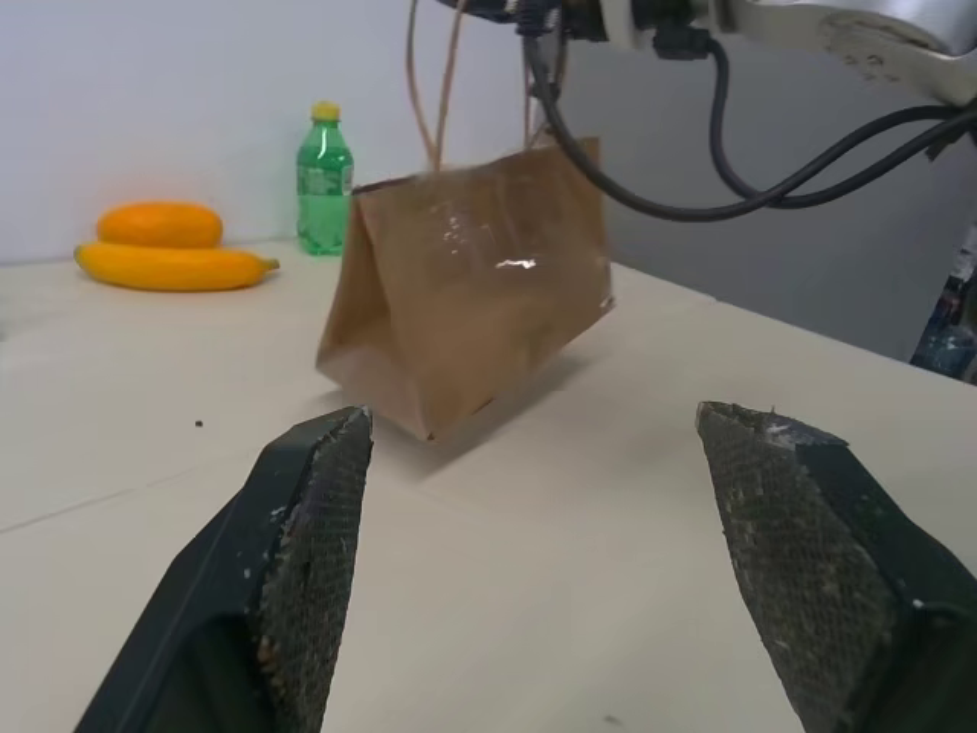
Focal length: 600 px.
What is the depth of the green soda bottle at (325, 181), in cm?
65.2
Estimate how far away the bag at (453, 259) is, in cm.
32.3
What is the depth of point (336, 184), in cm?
65.8
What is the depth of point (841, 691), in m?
0.064
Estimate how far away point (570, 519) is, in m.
0.306
